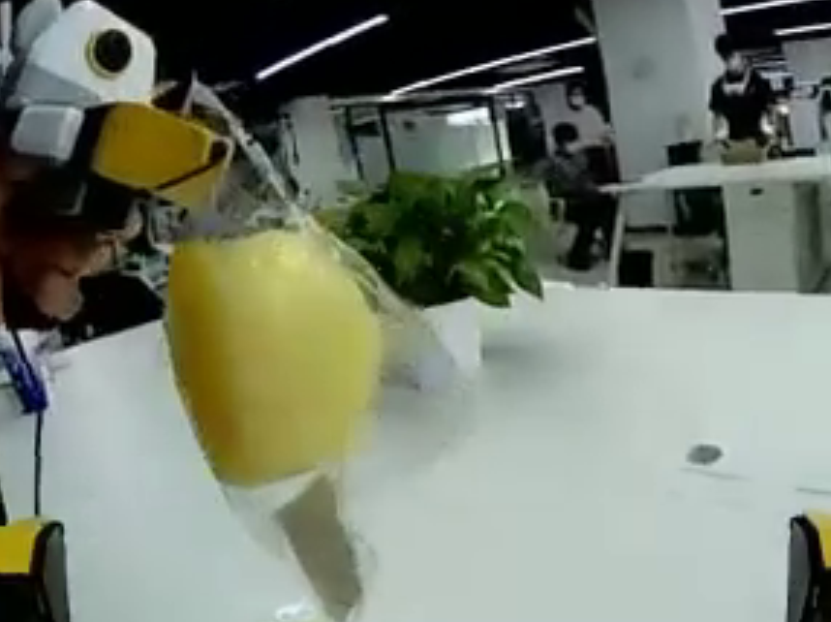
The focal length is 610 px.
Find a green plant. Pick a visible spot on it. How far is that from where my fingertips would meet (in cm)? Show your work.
Where the fingertips would meet: pixel (479, 508), depth ~ 12.8 cm
Green plant: pixel (446, 239), depth ~ 83.8 cm
Forward = object depth - fingertip depth = 83.8 - 12.8 = 71.0 cm
Right of the fingertips ~ 1.2 cm
Down from the fingertips ~ -8.1 cm
Straight-line distance = sqrt(forward**2 + right**2 + down**2) = sqrt(71.0**2 + 1.2**2 + (-8.1)**2) = 71.5 cm
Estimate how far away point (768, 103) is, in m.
3.83
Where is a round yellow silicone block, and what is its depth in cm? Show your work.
Pixel: (271, 329)
Edges: (254, 232), (302, 472)
Apparent size = sqrt((302 - 254)**2 + (472 - 232)**2) = 245 px
True size ~ 6.4 cm
Distance from the camera = focal length * true size / apparent size = 610 * 6.4 / 245 = 15.9 cm
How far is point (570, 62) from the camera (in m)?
5.97
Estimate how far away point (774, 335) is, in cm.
82.2
